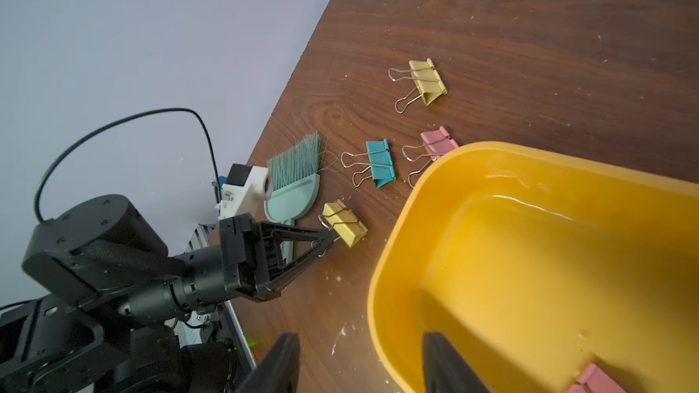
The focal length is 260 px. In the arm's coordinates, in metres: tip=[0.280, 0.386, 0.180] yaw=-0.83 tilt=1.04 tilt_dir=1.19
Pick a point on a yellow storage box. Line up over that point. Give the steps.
Yellow storage box: at (529, 267)
Where the gripper would land: (465, 339)
Gap right in the image ~ 0.054 m
Gap up in the image ~ 0.048 m
Image right, in the arm's axes = (cos(yaw), sin(yaw)) = (cos(-0.83), sin(-0.83)) = (0.675, -0.738)
Image up, in the arm's axes = (-sin(yaw), cos(yaw)) = (0.738, 0.675)
Move = gap right * image right + gap up * image up = 0.054 * (0.675, -0.738) + 0.048 * (0.738, 0.675) = (0.072, -0.007) m
New position = tip + move = (0.280, 0.386) + (0.072, -0.007) = (0.352, 0.379) m
Distance to move = sqrt(0.072**2 + (-0.007)**2) = 0.072 m
Lined up before the move (within 0.02 m)? 0.072 >= 0.02, so no
